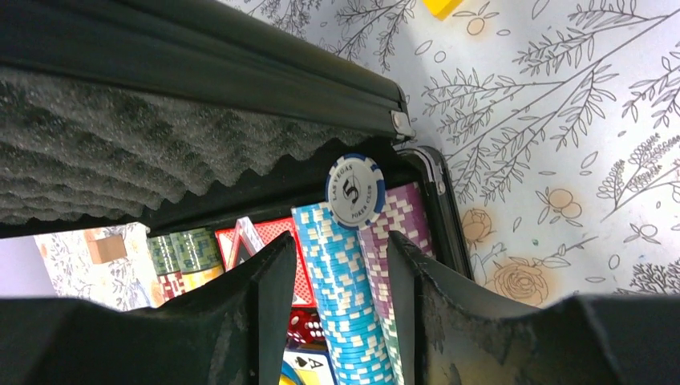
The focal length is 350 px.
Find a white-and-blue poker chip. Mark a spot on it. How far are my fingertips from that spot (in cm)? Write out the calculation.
Where the fingertips would meet: pixel (341, 239), depth ≈ 14.9 cm
White-and-blue poker chip: pixel (355, 180), depth ≈ 17.3 cm
Ahead = object depth − fingertip depth = 17.3 − 14.9 = 2.4 cm
Right of the fingertips ≈ 0.7 cm
Down from the fingertips ≈ -2.6 cm
Distance = √(ahead² + right² + down²) = √(2.4² + 0.7² + (-2.6)²) = 3.6 cm
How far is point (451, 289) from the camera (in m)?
0.083
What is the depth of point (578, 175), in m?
0.165
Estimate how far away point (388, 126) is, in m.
0.142
